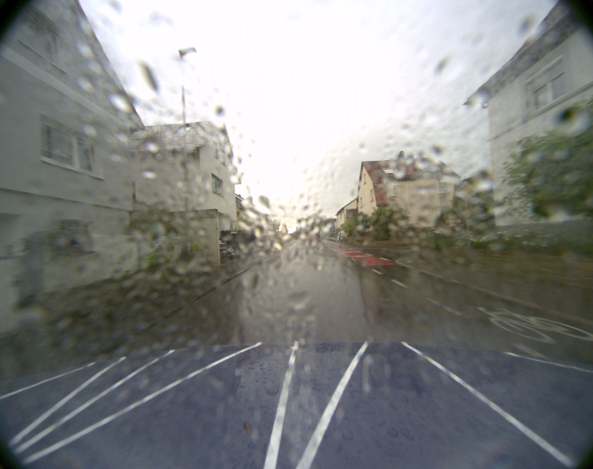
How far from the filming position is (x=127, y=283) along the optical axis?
16.5 feet

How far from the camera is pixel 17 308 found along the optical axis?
3214 mm

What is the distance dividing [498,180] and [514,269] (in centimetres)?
468

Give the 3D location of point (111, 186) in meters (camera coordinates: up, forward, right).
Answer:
(1.72, 7.13, -6.37)

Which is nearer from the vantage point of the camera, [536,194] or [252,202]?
[536,194]

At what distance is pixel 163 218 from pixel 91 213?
1.92 m

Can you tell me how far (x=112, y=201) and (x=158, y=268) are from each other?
3369mm

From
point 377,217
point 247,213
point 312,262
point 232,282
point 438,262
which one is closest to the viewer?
point 232,282

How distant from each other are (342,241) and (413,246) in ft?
57.4

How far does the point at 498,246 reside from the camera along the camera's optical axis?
6885 millimetres

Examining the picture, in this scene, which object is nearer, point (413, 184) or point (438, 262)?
point (438, 262)

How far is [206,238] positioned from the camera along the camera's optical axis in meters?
10.2

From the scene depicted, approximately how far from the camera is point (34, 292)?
3353mm

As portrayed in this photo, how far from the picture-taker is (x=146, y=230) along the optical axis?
742 cm

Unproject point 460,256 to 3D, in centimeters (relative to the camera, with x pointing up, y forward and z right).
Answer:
(-77, 804, 629)

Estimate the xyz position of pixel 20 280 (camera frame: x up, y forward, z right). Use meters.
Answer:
(-0.68, 3.24, -4.32)

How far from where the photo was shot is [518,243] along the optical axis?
21.1 ft

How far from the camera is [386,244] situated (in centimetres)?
1999

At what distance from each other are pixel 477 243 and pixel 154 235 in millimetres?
11936

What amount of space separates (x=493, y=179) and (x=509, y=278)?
4987 millimetres

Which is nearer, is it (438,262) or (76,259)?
(76,259)

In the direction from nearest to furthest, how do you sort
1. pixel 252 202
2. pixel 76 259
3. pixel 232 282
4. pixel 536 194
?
1. pixel 76 259
2. pixel 536 194
3. pixel 232 282
4. pixel 252 202

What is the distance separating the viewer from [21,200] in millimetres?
4899
